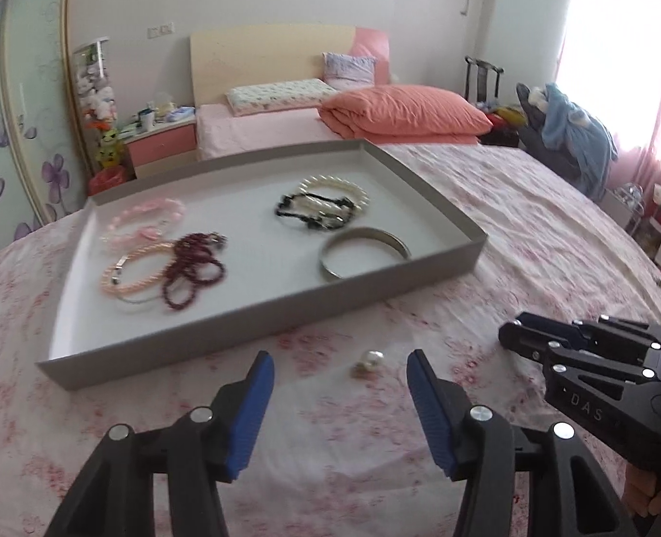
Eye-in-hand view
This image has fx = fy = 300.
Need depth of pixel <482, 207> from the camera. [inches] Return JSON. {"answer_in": 11.8}
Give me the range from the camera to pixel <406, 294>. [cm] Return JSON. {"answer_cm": 20.2}
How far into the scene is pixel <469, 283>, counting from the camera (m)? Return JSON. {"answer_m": 0.214}
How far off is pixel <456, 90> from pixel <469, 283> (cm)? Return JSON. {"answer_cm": 316.4}
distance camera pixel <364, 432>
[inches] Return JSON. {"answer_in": 5.2}
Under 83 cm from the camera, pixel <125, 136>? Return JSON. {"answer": false}
